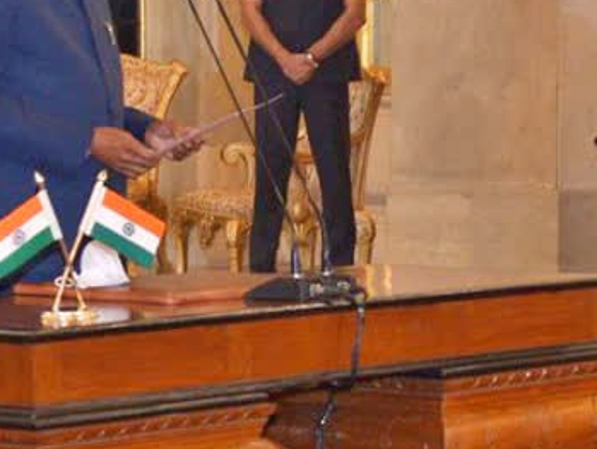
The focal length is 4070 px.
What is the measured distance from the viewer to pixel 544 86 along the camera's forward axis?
1731 cm

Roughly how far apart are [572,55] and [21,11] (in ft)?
30.7

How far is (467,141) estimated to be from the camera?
1736cm

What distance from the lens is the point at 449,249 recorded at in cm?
1733

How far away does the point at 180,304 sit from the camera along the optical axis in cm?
726

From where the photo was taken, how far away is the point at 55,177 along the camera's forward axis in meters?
8.22

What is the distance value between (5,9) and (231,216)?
865 centimetres

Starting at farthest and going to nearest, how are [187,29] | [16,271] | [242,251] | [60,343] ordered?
[187,29]
[242,251]
[16,271]
[60,343]

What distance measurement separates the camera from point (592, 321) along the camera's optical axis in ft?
27.4

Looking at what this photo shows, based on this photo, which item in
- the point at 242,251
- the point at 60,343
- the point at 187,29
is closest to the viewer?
the point at 60,343

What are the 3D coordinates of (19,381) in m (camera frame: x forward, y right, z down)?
(6.61, -0.45, 0.25)

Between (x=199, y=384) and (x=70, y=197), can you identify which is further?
(x=70, y=197)

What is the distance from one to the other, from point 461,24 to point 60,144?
9.38 meters

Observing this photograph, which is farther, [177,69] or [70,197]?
[177,69]

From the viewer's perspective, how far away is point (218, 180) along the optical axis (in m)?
21.5

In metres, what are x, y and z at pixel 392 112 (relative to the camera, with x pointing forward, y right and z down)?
(17.73, 0.41, -0.49)

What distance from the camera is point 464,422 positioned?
7.81 meters

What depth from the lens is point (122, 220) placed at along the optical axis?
7.29 metres

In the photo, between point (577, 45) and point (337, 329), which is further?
point (577, 45)

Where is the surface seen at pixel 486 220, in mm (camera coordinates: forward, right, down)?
(17304, 800, -18)

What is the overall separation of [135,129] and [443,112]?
888 centimetres

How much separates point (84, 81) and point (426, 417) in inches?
41.8

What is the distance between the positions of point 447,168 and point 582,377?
923cm
